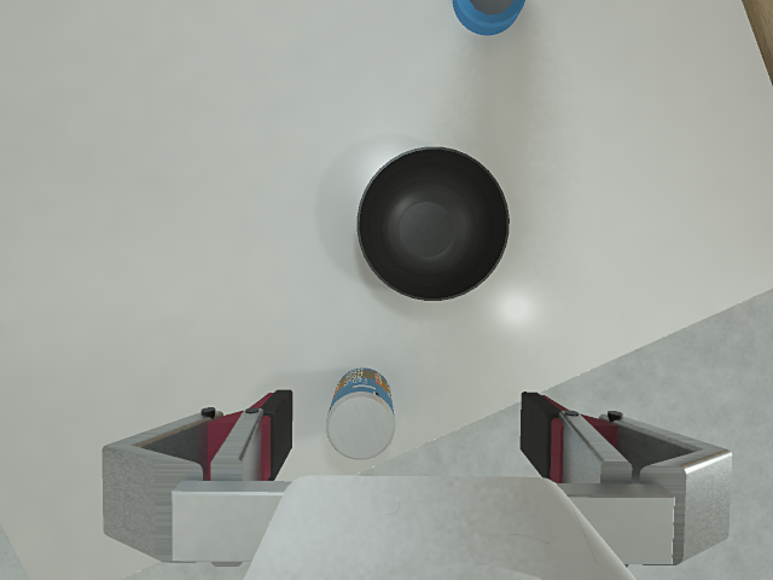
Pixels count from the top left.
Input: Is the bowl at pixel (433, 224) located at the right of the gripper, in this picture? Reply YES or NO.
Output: YES
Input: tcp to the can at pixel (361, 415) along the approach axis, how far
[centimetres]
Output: That'd be 24.3 centimetres.
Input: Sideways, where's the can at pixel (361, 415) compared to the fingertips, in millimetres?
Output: It's 33 millimetres left.
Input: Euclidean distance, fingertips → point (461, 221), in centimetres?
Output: I estimate 38.2 centimetres.
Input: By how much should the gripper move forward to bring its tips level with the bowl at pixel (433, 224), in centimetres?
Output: 34.8 centimetres more.
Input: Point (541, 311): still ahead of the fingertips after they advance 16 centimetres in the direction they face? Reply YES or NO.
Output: YES
